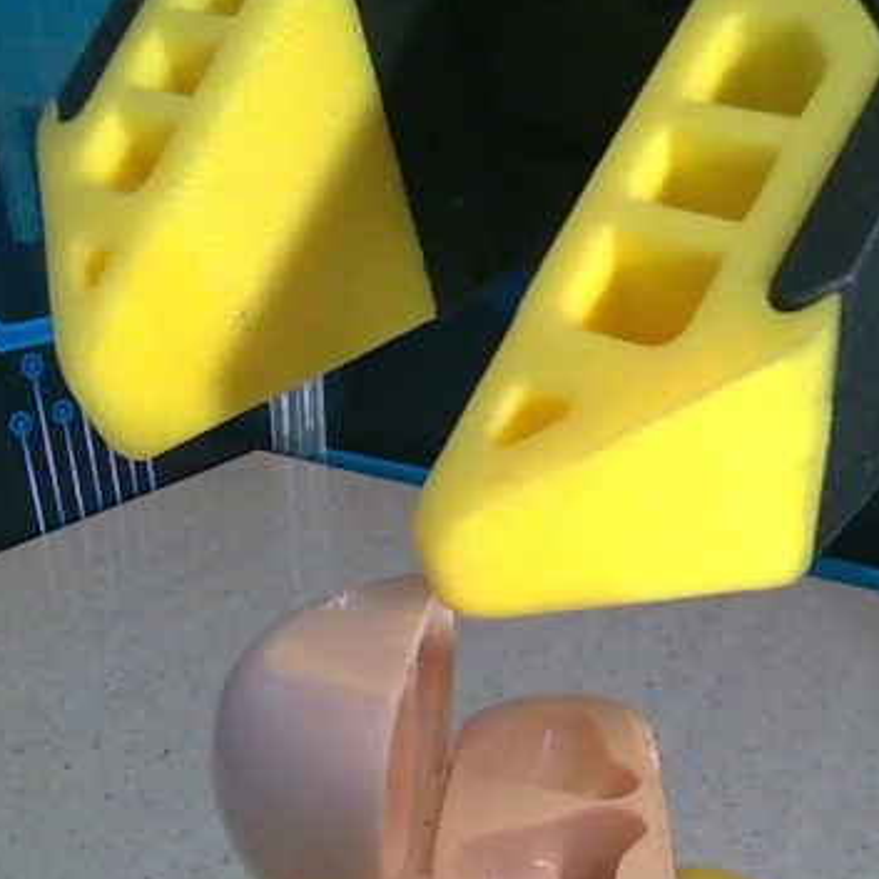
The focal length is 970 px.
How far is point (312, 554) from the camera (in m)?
0.723
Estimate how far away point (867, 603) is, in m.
0.682
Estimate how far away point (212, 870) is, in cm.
42.2
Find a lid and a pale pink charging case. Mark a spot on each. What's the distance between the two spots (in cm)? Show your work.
Lid: pixel (329, 750), depth ≈ 6.6 cm
Pale pink charging case: pixel (524, 842), depth ≈ 7.6 cm
Offset in the image plane ≈ 1.6 cm
Depth offset = 7.6 - 6.6 = 1.0 cm
Straight-line distance = sqrt(offset in the image plane^2 + depth offset^2) = sqrt(1.6^2 + 1.0^2) = 1.9 cm
